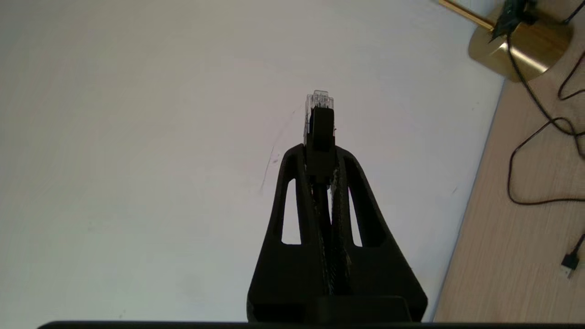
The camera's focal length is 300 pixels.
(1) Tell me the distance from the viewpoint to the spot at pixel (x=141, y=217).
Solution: around 452 millimetres
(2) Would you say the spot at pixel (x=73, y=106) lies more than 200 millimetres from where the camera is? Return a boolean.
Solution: true
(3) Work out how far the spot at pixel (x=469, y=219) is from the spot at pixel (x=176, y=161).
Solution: around 531 millimetres
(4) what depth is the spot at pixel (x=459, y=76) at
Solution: around 585 millimetres
